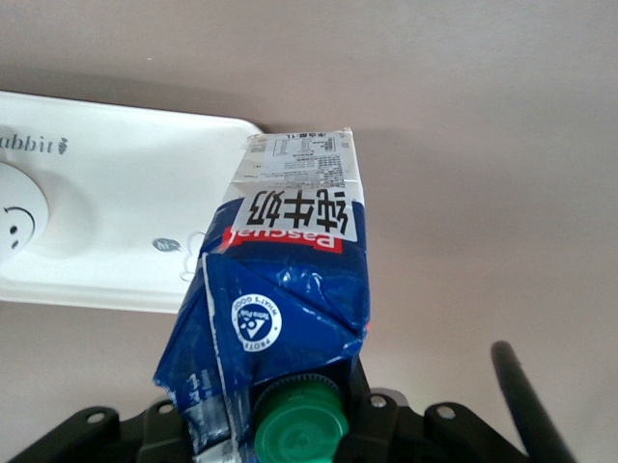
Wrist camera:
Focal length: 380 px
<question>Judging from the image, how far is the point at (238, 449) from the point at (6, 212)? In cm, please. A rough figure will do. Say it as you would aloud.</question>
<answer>thirty-two centimetres</answer>
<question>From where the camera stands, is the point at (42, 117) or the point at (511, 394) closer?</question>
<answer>the point at (511, 394)</answer>
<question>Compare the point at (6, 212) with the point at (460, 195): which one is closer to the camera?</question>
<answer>the point at (6, 212)</answer>
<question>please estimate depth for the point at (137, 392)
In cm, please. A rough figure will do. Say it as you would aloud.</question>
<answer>forty-nine centimetres</answer>
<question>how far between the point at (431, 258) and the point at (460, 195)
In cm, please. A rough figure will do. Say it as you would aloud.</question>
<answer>eight centimetres</answer>
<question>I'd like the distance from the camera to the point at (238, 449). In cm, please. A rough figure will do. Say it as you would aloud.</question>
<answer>eleven centimetres</answer>
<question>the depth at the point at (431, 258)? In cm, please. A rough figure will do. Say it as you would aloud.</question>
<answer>forty-two centimetres</answer>
